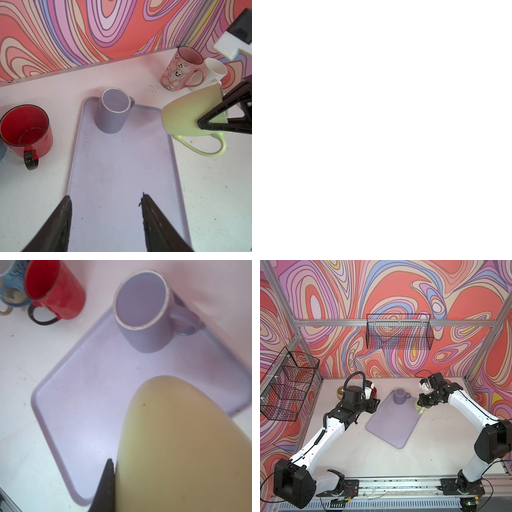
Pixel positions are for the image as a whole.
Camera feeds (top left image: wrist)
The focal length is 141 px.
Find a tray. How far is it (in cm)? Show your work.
Position in the image: (122, 174)
Edge pixels: (70, 175), (177, 174)
Size in the image = sqrt((177 - 70)**2 + (175 - 174)**2) = 107 px
Physical size ~ 27.4 cm
Depth = focal length * physical size / size in the image = 141 * 27.4 / 107 = 36.1 cm
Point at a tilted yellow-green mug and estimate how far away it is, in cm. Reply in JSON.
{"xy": [185, 118], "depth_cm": 25.6}
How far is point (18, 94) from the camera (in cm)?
40.5
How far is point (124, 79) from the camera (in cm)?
52.0
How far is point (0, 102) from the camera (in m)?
0.384
